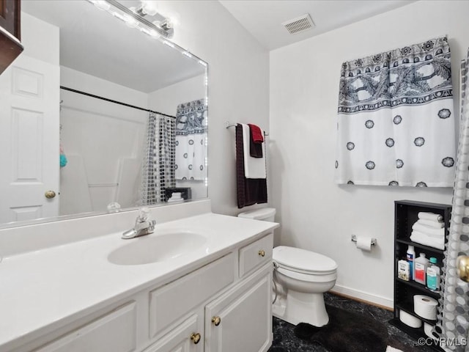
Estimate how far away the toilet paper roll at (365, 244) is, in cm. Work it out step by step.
Opposite edges: (356, 243), (371, 243)
Actual size ≈ 12.7 cm
Size in the image = 371 - 356 = 15 px
Focal length ≈ 220 px
Depth = focal length * actual size / size in the image = 220 * 12.7 / 15 = 186.3 cm
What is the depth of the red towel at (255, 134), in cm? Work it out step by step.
Opposite edges: (254, 124), (258, 143)
Actual size ≈ 15.9 cm
Size in the image = sqrt((258 - 254)^2 + (143 - 124)^2) = 19 px
Depth = focal length * actual size / size in the image = 220 * 15.9 / 19 = 184.1 cm
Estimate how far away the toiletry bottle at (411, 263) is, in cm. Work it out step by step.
Opposite edges: (411, 245), (411, 279)
Actual size ≈ 24.0 cm
Size in the image = 279 - 245 = 34 px
Depth = focal length * actual size / size in the image = 220 * 24.0 / 34 = 155.3 cm
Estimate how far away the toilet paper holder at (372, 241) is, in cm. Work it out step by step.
Opposite edges: (351, 237), (376, 242)
Actual size ≈ 22.1 cm
Size in the image = sqrt((376 - 351)^2 + (242 - 237)^2) = 25 px
Depth = focal length * actual size / size in the image = 220 * 22.1 / 25 = 194.5 cm
